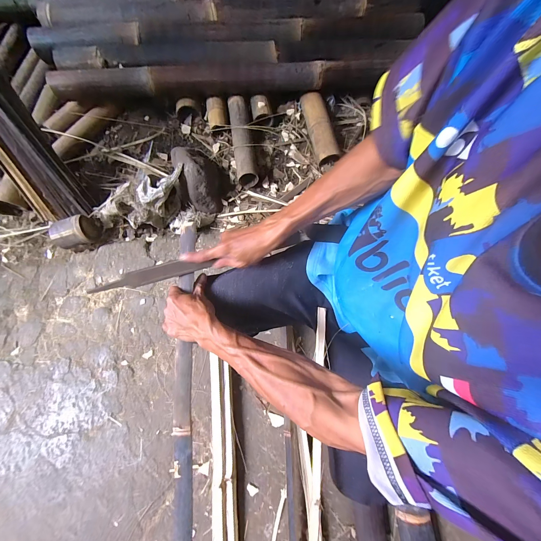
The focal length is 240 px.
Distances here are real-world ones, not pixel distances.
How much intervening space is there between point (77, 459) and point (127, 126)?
0.942 m

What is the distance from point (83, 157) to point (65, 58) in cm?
26.0

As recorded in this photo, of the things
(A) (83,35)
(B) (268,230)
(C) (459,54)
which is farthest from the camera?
(A) (83,35)

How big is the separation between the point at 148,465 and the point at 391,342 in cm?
62.9

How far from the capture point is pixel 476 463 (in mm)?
150

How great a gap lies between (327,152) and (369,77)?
0.279 m

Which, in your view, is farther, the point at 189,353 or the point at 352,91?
the point at 352,91

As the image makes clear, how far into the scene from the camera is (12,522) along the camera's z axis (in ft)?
1.811

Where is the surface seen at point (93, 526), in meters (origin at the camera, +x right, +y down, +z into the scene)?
(-0.396, 0.571, 0.545)

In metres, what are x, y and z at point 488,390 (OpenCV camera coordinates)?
(0.144, 0.080, 0.161)

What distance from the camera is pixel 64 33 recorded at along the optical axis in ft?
2.310

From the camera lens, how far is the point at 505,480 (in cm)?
13.9

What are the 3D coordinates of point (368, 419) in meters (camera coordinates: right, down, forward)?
(0.083, 0.127, 0.207)

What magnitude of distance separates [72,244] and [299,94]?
83.4cm

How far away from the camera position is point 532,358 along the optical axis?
0.466 feet

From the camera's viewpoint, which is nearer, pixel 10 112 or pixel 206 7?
pixel 10 112

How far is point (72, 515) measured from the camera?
0.552 metres

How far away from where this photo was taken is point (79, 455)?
1.921 ft

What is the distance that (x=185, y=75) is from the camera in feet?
2.320

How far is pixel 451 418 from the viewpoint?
0.174m

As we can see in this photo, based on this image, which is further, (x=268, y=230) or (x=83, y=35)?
(x=83, y=35)

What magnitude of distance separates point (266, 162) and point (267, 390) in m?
0.702

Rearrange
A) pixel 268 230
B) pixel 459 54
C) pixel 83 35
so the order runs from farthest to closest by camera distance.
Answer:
1. pixel 83 35
2. pixel 268 230
3. pixel 459 54
